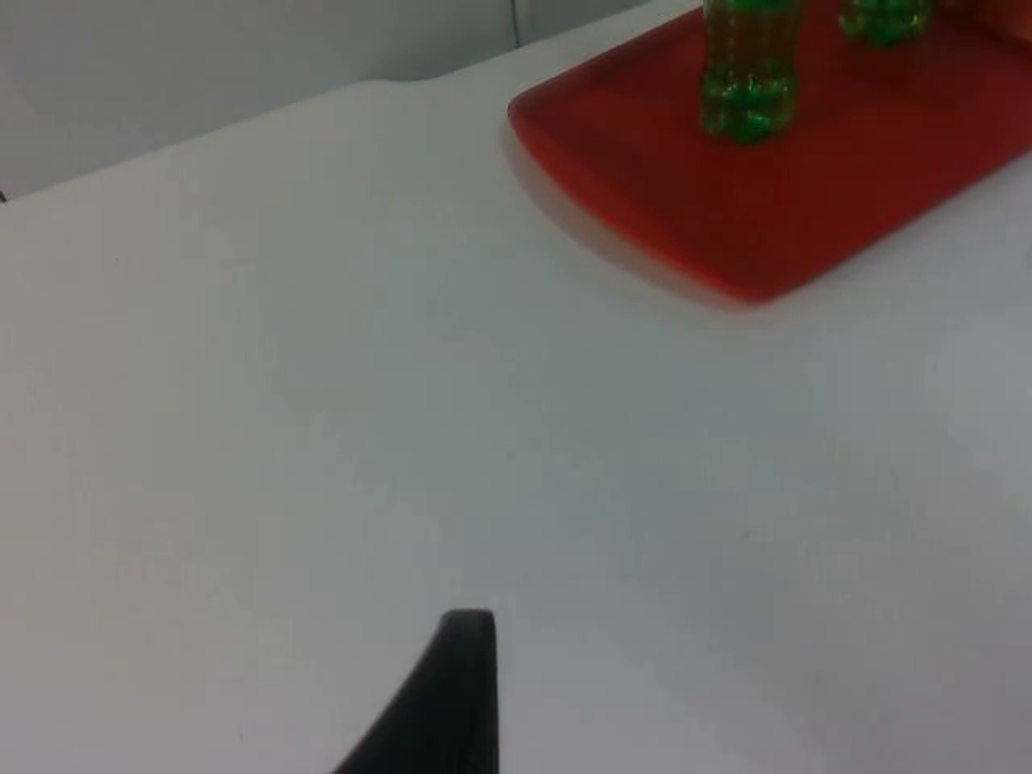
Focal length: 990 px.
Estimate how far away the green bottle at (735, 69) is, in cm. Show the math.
Physical span ≈ 5.6 cm
Endpoints: (704, 67), (794, 73)
Span in pixels = √((794 - 704)² + (73 - 67)²) = 90 px
Distance = focal length · physical span / span in pixels = 990 · 5.6 / 90 = 61.6 cm
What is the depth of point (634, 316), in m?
0.560
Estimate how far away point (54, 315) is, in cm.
61.0
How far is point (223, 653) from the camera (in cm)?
44.6
